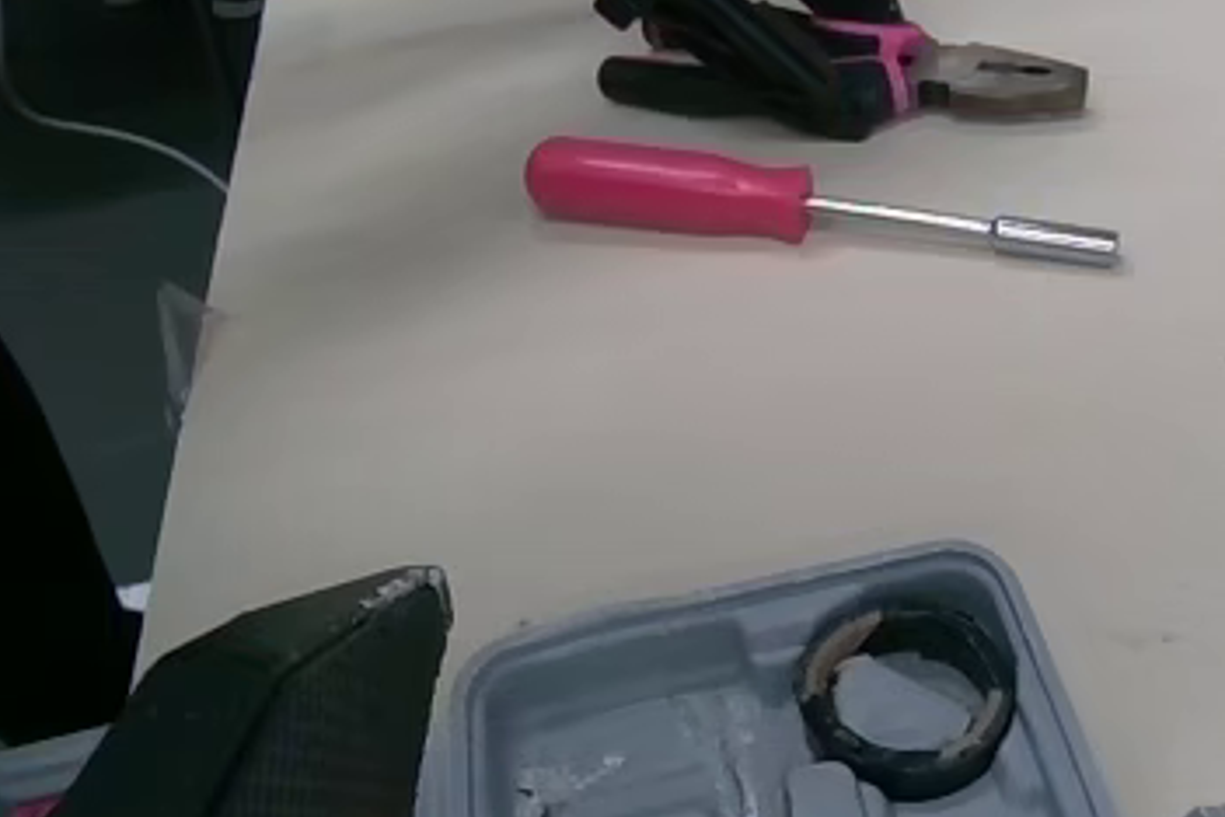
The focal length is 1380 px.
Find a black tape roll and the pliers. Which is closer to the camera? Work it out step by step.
Black tape roll: pixel (930, 630), depth ≈ 31.2 cm
Pliers: pixel (891, 71), depth ≈ 44.1 cm
Comparison: 31.2 < 44.1
Closer to the camera: black tape roll
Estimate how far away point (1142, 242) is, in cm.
41.9
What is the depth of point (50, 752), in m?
0.308
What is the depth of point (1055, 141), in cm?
45.5
